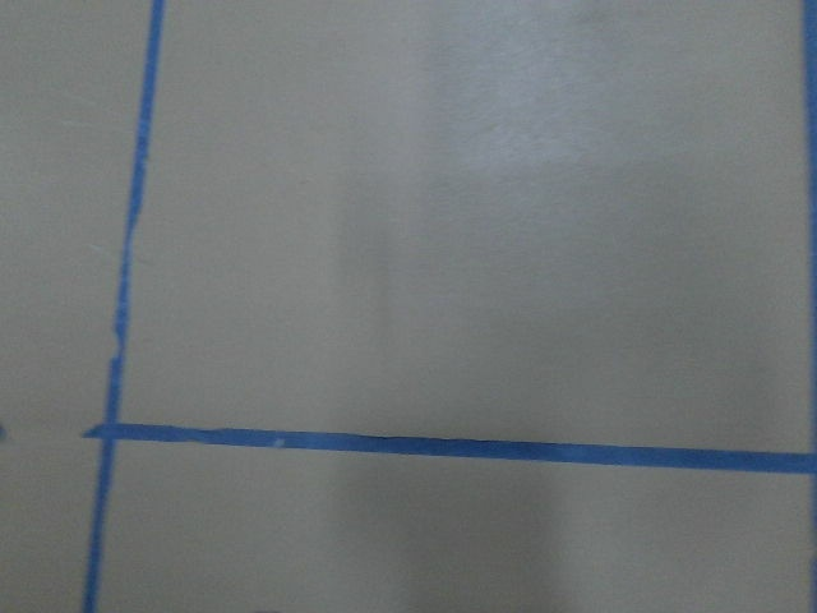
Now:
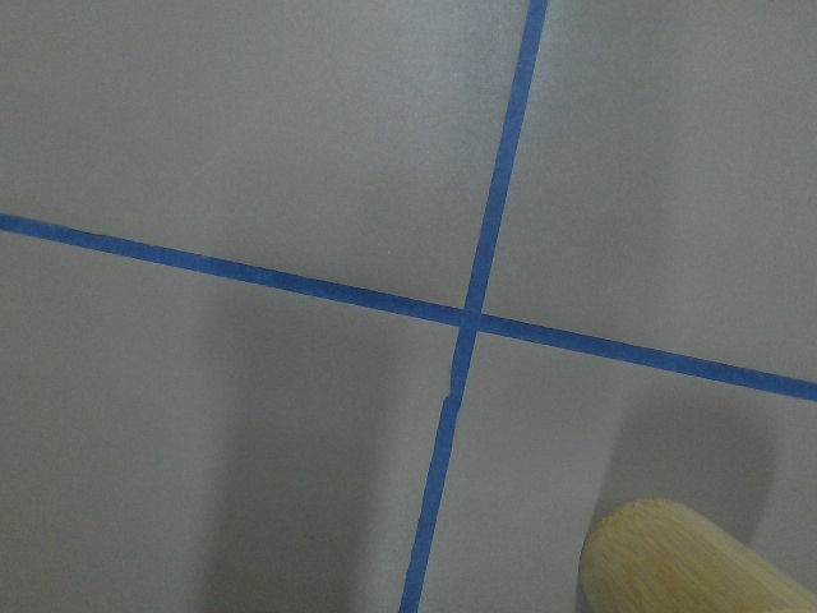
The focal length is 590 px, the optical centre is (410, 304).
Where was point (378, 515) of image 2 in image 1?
out of view
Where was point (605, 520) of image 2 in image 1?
out of view
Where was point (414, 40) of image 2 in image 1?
[476, 188]
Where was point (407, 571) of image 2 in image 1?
out of view
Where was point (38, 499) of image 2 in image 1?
out of view
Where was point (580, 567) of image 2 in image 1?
out of view
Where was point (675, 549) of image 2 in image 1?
out of view
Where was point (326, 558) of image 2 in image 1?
out of view
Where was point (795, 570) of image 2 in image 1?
out of view
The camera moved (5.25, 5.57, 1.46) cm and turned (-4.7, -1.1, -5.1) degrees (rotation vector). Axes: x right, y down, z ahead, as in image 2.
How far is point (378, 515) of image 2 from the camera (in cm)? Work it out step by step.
Same point in image 1: out of view, so can't triangulate
Depth ≈ 33.3 cm
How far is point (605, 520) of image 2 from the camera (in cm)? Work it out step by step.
Same point in image 1: out of view, so can't triangulate
Depth ≈ 32.1 cm
